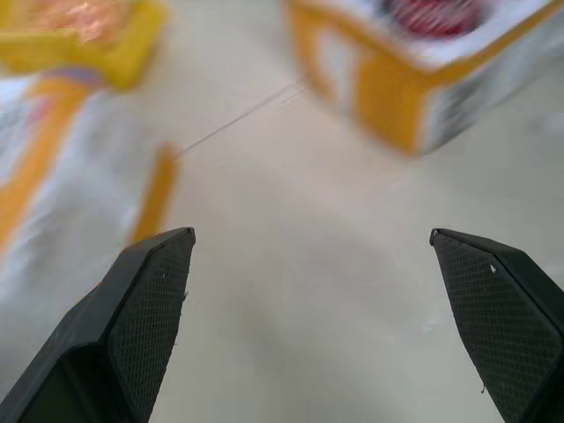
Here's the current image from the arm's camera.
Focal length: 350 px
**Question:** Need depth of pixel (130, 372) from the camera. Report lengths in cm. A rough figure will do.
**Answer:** ~6 cm

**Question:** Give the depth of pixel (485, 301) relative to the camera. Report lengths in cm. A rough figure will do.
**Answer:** ~8 cm

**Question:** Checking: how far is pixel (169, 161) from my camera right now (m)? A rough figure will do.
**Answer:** ~0.31 m

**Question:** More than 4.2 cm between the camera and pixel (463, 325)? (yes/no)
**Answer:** yes

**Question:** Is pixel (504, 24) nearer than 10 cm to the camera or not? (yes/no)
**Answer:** no

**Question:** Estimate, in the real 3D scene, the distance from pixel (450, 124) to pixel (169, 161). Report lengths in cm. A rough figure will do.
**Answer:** ~23 cm

